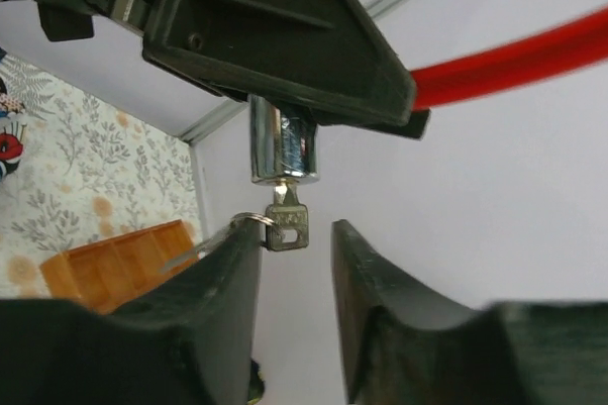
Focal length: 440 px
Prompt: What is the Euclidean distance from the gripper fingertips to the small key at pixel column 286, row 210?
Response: Something like 0.4 in.

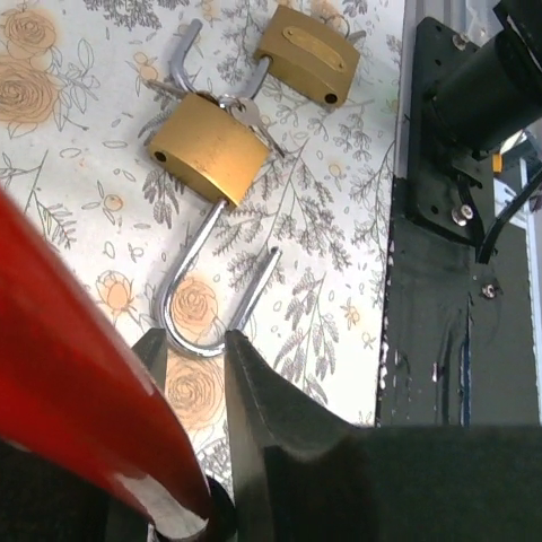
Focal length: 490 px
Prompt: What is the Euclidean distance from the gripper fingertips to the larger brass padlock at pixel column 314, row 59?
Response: Something like 9.4 in.

